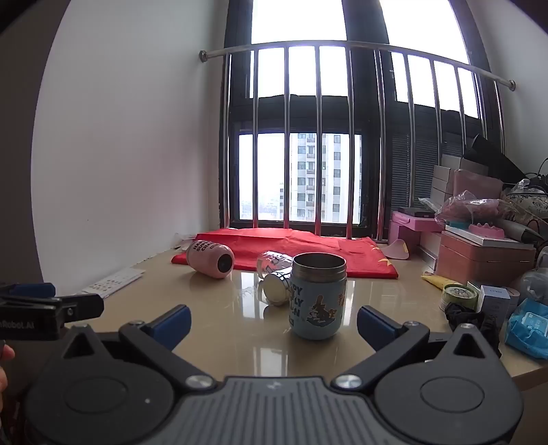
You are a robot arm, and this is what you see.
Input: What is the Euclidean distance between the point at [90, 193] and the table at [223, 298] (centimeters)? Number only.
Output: 42.6
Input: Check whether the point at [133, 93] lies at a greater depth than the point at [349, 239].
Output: no
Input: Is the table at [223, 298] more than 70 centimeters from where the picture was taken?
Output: no
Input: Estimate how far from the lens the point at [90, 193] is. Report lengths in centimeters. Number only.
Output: 50.0
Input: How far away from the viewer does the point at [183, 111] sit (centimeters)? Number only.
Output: 87.1
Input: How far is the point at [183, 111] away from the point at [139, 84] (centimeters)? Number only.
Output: 28.8
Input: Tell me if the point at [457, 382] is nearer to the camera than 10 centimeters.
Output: yes
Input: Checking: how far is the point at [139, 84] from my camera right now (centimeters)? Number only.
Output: 59.0
